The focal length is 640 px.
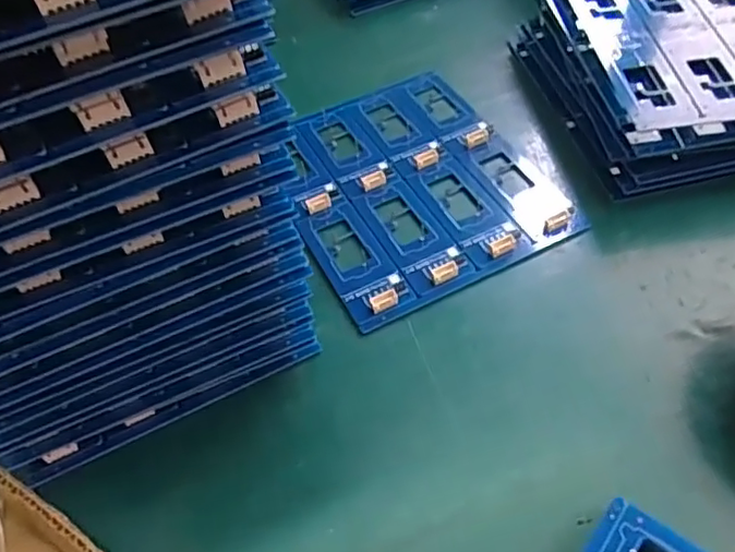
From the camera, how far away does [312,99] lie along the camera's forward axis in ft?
1.72

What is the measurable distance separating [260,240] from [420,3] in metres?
0.37

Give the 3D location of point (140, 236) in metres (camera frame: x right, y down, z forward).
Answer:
(-0.089, -0.016, 0.250)

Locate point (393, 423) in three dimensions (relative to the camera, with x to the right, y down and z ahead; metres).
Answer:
(0.013, 0.077, 0.332)

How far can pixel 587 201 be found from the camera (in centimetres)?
41.9

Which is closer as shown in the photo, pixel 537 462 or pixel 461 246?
pixel 537 462

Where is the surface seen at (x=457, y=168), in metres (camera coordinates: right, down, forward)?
(0.062, -0.074, 0.438)

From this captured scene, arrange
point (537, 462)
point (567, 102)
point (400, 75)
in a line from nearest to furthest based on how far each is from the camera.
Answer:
point (537, 462) → point (567, 102) → point (400, 75)

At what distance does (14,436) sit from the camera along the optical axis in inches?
11.73

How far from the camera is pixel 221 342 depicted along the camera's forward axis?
1.061ft

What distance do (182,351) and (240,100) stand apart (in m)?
0.14

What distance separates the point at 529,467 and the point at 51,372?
226 mm

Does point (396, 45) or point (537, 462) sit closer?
point (537, 462)

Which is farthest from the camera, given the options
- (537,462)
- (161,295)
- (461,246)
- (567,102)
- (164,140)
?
(567,102)

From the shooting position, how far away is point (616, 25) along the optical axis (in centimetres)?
43.0

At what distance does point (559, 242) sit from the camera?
1.293 ft

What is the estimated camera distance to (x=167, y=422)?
0.34m

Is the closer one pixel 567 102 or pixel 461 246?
pixel 461 246

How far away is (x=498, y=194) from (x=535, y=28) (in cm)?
16.8

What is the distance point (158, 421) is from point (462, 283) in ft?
0.61

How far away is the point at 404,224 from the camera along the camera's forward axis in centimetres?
41.2

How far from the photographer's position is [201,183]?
246 millimetres

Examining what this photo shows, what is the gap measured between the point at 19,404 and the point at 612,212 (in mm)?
353
